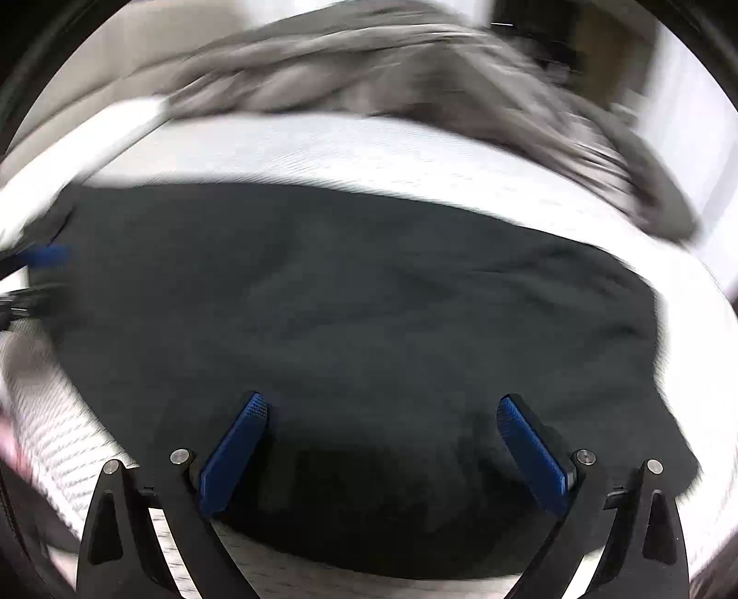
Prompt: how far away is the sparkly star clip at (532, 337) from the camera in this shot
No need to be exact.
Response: sparkly star clip not visible

